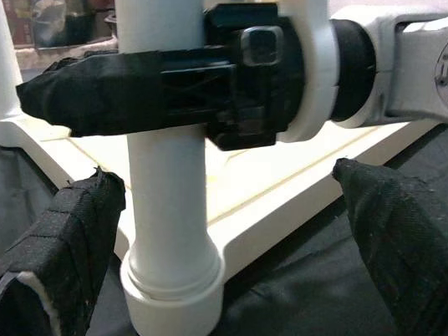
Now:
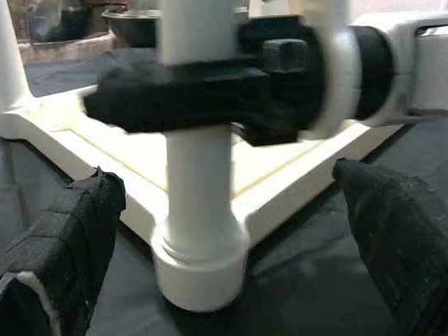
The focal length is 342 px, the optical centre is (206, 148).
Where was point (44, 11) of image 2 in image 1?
[48, 16]
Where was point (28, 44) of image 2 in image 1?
[33, 49]
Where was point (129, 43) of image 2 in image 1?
hidden
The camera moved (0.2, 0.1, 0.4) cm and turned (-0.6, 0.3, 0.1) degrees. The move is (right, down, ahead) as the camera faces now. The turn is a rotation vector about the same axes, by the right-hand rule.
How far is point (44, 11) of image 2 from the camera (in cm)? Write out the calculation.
In image 1: (48, 16)
Lens distortion: small
Corrected for the turn = (48, 16) rotated by (0.6, -0.3, -0.1) degrees = (45, 12)
Parallax in x = 45 - 44 = 1 px, too small to triangulate
Estimated depth: about 88.8 cm
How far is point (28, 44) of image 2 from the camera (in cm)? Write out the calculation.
In image 1: (33, 49)
Lens distortion: small
Corrected for the turn = (33, 49) rotated by (0.6, -0.3, -0.1) degrees = (30, 45)
Parallax in x = 30 - 28 = 2 px, too small to triangulate
Estimated depth: about 87.6 cm
